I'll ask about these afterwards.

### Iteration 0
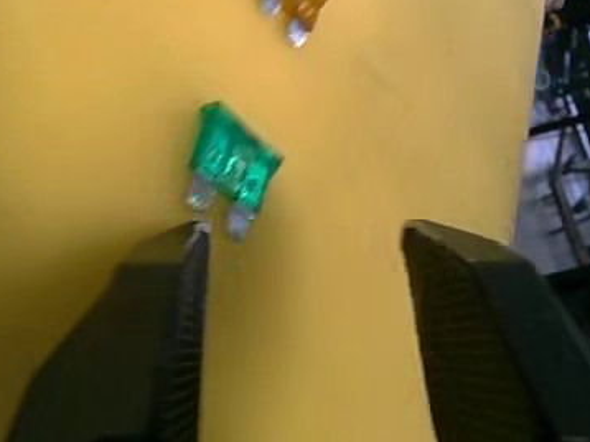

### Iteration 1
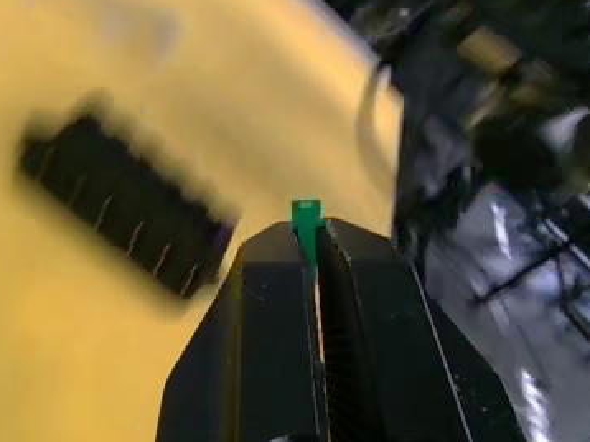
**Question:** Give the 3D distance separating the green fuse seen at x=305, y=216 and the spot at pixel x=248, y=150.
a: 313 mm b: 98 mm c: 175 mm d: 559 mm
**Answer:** a

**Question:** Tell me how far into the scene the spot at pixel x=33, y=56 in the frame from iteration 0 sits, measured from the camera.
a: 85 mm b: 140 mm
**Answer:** a

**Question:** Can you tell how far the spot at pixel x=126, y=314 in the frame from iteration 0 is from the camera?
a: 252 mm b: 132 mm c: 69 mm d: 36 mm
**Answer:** c

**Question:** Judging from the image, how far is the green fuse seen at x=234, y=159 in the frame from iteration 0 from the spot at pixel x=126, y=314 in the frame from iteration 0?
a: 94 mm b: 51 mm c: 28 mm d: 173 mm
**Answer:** b

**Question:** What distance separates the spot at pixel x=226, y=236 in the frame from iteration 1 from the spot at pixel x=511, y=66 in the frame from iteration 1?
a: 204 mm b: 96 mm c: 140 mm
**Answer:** c

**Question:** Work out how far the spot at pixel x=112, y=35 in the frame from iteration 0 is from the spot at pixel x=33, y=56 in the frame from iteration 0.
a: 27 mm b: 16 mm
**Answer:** b

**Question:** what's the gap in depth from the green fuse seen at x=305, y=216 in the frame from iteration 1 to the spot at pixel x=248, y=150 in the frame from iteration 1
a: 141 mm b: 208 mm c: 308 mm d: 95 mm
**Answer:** c

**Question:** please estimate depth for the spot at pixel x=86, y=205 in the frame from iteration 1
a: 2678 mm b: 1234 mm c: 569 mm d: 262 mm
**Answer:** d

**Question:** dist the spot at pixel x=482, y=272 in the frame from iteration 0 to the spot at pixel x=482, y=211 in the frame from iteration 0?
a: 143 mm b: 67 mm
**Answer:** a

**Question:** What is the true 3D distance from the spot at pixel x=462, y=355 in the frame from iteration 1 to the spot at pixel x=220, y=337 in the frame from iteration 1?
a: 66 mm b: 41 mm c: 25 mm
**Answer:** c

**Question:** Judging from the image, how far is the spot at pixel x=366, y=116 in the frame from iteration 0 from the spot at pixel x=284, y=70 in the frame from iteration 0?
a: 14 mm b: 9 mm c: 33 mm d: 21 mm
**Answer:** c

